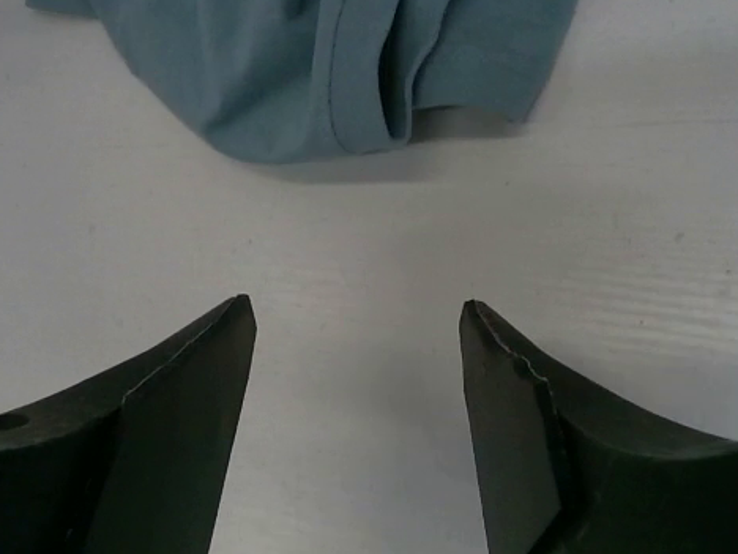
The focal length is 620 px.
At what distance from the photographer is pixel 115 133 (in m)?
0.305

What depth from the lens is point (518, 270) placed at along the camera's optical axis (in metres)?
0.206

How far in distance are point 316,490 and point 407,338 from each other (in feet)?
0.214

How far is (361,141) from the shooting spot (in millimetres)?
200

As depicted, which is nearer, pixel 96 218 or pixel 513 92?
pixel 513 92

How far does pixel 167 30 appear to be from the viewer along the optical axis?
0.873 ft

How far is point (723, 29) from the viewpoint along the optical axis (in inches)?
7.34

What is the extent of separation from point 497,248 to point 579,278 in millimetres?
29

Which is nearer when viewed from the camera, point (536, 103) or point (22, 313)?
point (536, 103)

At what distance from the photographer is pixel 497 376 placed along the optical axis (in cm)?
10.8

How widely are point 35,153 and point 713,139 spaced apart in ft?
1.058

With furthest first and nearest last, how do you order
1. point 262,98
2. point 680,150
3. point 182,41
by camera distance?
point 182,41 → point 262,98 → point 680,150

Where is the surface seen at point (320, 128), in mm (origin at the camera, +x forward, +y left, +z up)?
(204, 16, 49)

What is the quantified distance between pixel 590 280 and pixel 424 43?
91 millimetres

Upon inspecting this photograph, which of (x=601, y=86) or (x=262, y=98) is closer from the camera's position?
(x=601, y=86)

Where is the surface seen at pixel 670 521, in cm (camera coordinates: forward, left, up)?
(5.1, -2.5, -2.0)

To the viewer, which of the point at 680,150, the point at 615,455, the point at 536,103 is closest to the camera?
the point at 615,455

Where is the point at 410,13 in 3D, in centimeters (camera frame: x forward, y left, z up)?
(18.9, -1.3, 8.2)

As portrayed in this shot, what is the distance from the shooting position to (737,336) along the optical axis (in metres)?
0.175

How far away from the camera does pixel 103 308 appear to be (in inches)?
11.47

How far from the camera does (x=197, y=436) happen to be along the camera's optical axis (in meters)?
0.110

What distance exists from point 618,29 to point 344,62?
0.306 feet

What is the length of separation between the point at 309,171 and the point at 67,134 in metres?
0.157
